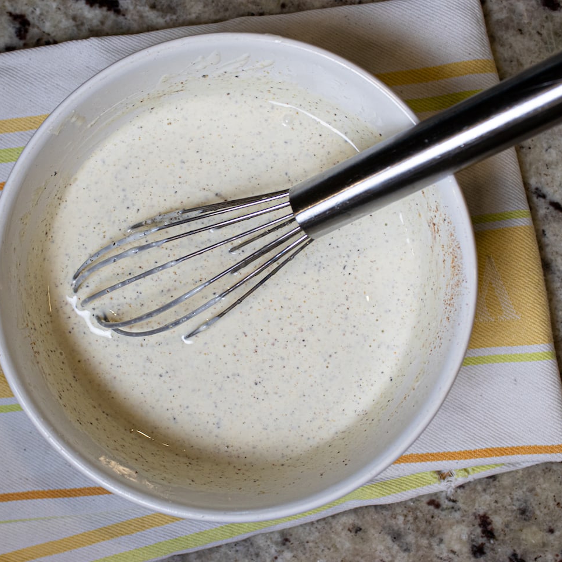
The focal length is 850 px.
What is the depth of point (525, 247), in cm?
37.8
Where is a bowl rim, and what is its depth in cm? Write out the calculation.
Pixel: (157, 500)
Edges: (9, 177), (427, 423)
Span in the image = sqrt((427 - 9)^2 + (423 - 177)^2) = 485 px
True span: about 19.0 cm
Depth = focal length * true span / span in the image = 850 * 19.0 / 485 = 33.3 cm
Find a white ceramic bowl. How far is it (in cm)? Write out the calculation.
Pixel: (74, 148)
Edges: (44, 124), (415, 438)
Span in the image = sqrt((415 - 44)^2 + (438 - 124)^2) = 486 px
True span: about 19.5 cm
Depth = focal length * true span / span in the image = 850 * 19.5 / 486 = 34.1 cm
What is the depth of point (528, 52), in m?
0.397
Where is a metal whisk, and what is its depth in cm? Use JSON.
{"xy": [342, 191], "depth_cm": 31.0}
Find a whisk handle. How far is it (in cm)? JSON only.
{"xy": [453, 138], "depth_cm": 28.5}
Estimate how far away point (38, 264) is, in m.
0.371
